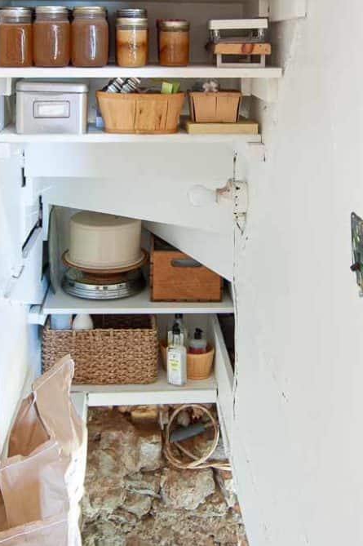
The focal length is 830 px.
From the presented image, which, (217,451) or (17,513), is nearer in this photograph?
(17,513)

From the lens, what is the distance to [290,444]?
167 cm

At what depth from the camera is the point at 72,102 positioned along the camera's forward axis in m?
1.74

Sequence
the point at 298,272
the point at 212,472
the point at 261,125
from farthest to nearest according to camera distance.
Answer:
1. the point at 212,472
2. the point at 261,125
3. the point at 298,272

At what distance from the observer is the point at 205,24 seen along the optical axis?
2028mm

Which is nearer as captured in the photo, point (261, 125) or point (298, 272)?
point (298, 272)

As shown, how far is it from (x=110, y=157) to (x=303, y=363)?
0.88 meters

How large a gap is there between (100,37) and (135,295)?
1.12m

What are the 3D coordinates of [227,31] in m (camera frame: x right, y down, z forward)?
(0.10, -0.52, 1.77)

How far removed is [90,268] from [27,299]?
0.26 metres

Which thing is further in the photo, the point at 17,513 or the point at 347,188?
the point at 17,513

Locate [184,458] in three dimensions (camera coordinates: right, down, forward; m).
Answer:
(0.01, 0.57, 2.58)

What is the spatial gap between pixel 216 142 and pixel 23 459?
831mm

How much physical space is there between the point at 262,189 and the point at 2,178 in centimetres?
59

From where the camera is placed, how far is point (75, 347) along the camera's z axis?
252cm

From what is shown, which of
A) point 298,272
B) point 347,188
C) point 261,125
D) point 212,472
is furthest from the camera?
point 212,472

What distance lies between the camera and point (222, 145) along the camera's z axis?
7.23 feet

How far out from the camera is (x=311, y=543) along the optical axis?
1511mm

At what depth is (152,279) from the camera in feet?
8.32

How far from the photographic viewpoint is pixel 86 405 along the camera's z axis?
8.03 feet

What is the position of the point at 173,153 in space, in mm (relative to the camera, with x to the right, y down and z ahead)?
(-22, -316, 2186)

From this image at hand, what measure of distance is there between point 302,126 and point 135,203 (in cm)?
87

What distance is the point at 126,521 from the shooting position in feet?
8.15
